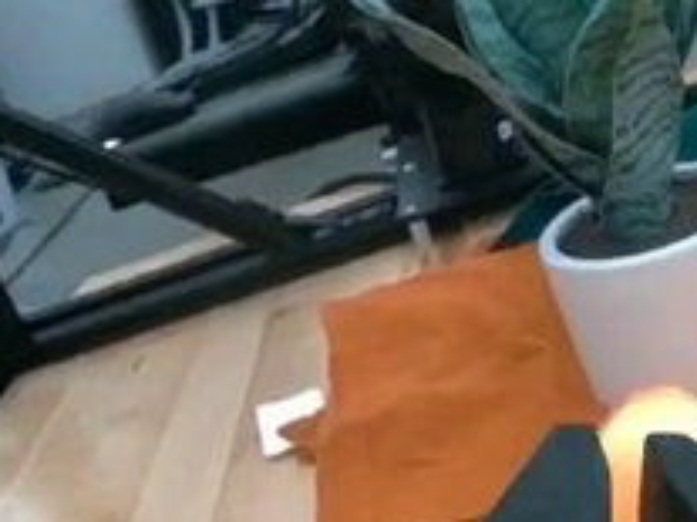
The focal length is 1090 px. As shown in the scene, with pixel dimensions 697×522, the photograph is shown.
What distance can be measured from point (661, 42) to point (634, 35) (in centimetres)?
1.2

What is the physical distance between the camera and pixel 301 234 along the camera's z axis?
30.43 inches

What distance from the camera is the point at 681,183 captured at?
1.526ft

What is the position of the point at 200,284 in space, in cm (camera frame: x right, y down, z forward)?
(-10.1, 1.7, 78.6)

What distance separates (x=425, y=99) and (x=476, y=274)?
0.665ft

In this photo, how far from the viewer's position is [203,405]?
2.079 ft

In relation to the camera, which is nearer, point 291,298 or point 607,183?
point 607,183

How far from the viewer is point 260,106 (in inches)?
43.20

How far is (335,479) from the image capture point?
1.571ft

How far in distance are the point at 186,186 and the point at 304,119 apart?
0.356 metres

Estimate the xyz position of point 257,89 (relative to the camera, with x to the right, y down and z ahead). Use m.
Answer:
(-0.089, -0.176, 1.149)

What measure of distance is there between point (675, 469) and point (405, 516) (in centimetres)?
35.9

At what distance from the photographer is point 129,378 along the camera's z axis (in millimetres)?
718

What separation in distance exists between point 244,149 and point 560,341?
0.649 m

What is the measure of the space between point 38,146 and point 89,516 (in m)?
0.284

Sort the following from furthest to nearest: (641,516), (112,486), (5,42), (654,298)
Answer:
1. (5,42)
2. (112,486)
3. (654,298)
4. (641,516)

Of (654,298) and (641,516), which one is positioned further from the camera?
(654,298)

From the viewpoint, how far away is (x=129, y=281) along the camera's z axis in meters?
0.837

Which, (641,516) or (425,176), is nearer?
(641,516)

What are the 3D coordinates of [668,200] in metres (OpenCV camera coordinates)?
(0.131, -0.025, 0.432)

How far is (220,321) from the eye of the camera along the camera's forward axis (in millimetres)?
753

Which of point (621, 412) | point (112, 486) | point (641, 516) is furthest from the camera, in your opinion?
point (112, 486)

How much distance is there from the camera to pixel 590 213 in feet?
1.527
